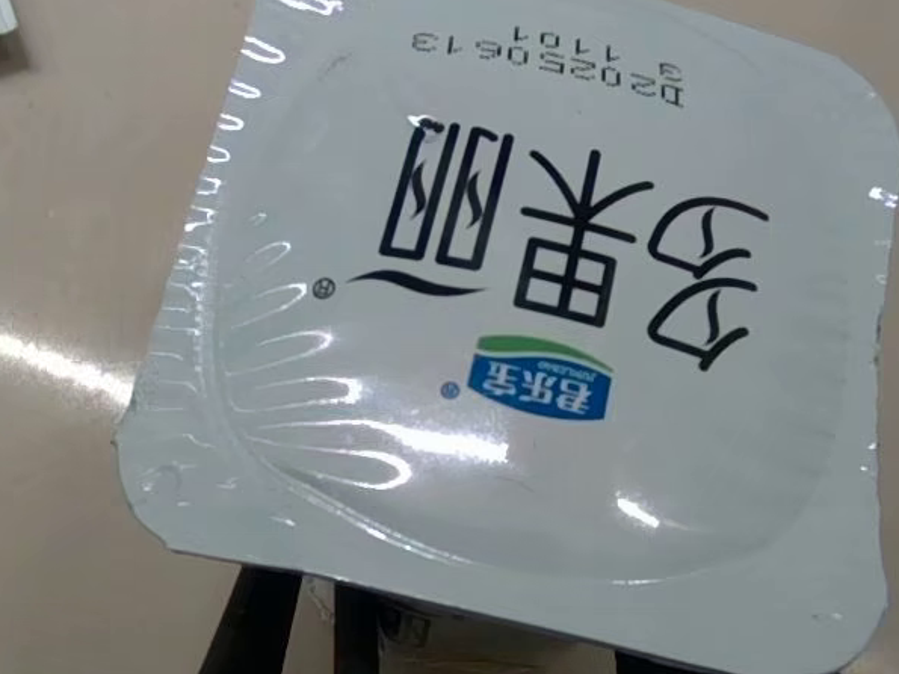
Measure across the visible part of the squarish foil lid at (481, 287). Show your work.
Real size: about 6.2 cm
Opposite edges: (188, 220), (876, 377)
Size in the image = sqrt((876 - 188)^2 + (377 - 220)^2) = 706 px
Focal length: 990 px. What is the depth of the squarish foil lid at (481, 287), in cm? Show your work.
Depth = focal length * real size / size in the image = 990 * 6.2 / 706 = 8.7 cm
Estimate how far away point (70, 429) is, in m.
0.146
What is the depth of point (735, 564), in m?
0.079
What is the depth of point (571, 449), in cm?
8.1
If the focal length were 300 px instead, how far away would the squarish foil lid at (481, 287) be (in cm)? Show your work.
Depth = focal length * real size / size in the image = 300 * 6.2 / 706 = 2.6 cm
